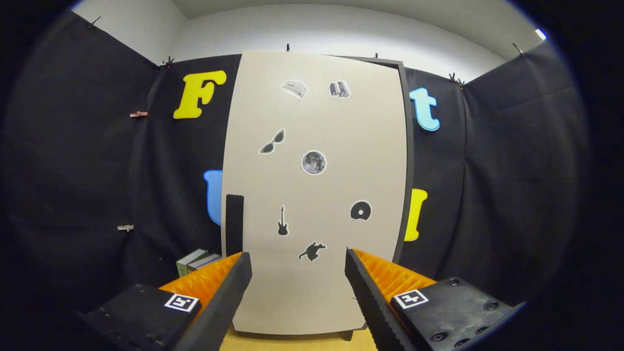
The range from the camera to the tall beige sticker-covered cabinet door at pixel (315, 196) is 14.4 in.
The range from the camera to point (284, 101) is 14.2 in.
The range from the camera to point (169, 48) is 36.0 in.
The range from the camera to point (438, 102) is 36.4 in.
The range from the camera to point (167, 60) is 37.1 in.
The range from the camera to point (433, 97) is 36.5 in.
